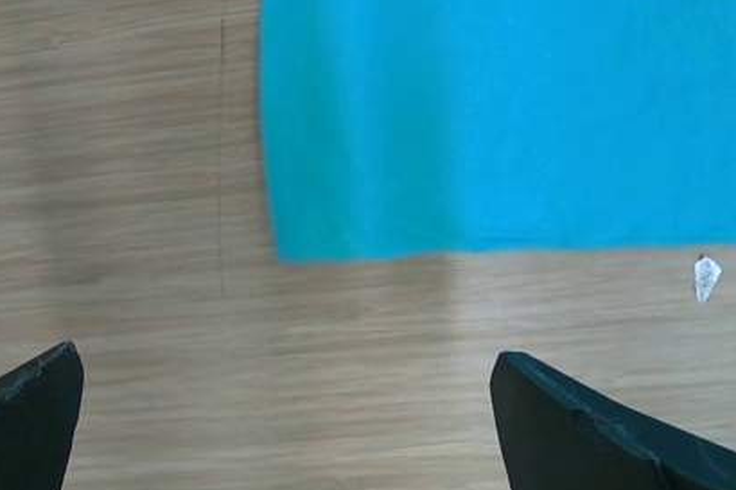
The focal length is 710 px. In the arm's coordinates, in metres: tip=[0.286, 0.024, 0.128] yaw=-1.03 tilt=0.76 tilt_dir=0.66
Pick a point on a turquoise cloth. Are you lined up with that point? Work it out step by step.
Turquoise cloth: at (535, 43)
Going straight down, the gripper lands at: (329, 288)
Error right in the picture ≈ 0.072 m
Error up in the picture ≈ 0.087 m
Picture right, in the arm's axes = (cos(yaw), sin(yaw)) = (cos(-1.03), sin(-1.03)) = (0.515, -0.857)
Picture up, in the arm's axes = (-sin(yaw), cos(yaw)) = (0.857, 0.515)
Move = error right × picture right + error up × picture up = 0.072 × (0.515, -0.857) + 0.087 × (0.857, 0.515) = (0.112, -0.017) m
Target = tip + move = (0.286, 0.024) + (0.112, -0.017) = (0.398, 0.007) m
Distance to move = √(0.112² + (-0.017)²) = 0.113 m
Lined up (within 0.02 m)? 0.113 ≥ 0.02, so no
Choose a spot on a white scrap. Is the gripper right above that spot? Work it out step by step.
White scrap: at (708, 271)
Going straight down, the gripper lands at: (329, 288)
Error right in the picture ≈ 0.137 m
Error up in the picture ≈ 0.008 m
Picture right, in the arm's axes = (cos(yaw), sin(yaw)) = (cos(-1.03), sin(-1.03)) = (0.515, -0.857)
Picture up, in the arm's axes = (-sin(yaw), cos(yaw)) = (0.857, 0.515)
Move = error right × picture right + error up × picture up = 0.137 × (0.515, -0.857) + 0.008 × (0.857, 0.515) = (0.077, -0.113) m
Target = tip + move = (0.286, 0.024) + (0.077, -0.113) = (0.363, -0.089) m
Distance to move = √(0.077² + (-0.113)²) = 0.137 m
Lined up (within 0.02 m)? 0.137 ≥ 0.02, so no
